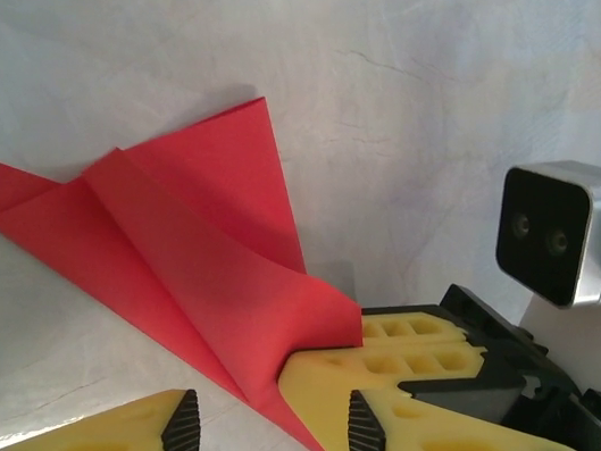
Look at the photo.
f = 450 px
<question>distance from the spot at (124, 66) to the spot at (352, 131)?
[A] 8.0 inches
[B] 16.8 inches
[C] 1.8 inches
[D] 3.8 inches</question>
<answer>D</answer>
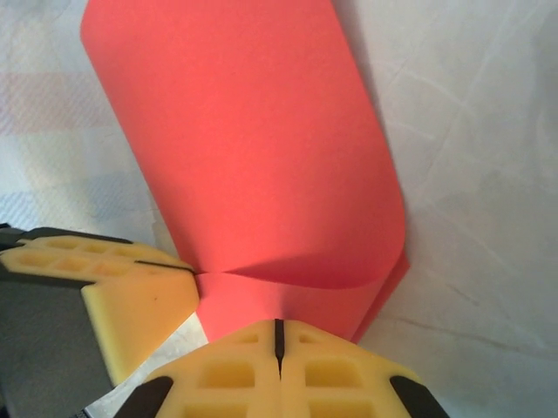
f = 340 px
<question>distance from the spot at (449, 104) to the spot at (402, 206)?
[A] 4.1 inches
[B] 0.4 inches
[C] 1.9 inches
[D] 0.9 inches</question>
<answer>D</answer>
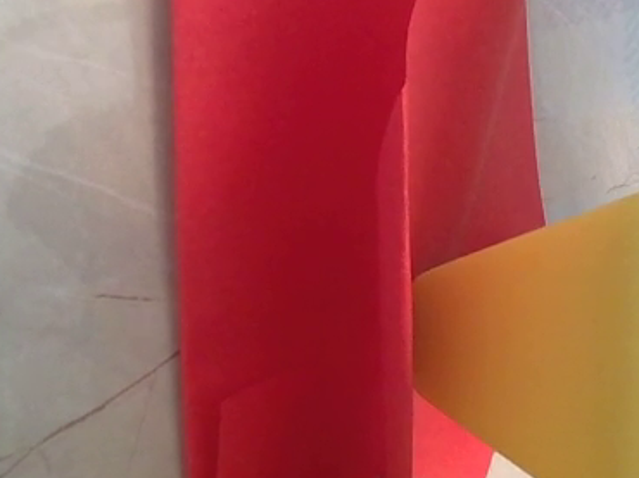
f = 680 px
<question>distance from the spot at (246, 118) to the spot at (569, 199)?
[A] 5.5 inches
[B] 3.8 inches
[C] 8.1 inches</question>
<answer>B</answer>
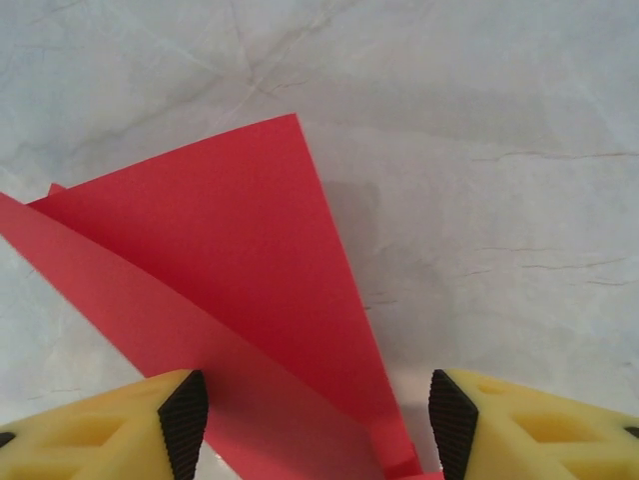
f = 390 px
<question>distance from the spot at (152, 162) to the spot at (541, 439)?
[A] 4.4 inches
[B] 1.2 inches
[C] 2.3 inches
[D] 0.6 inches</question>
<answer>A</answer>
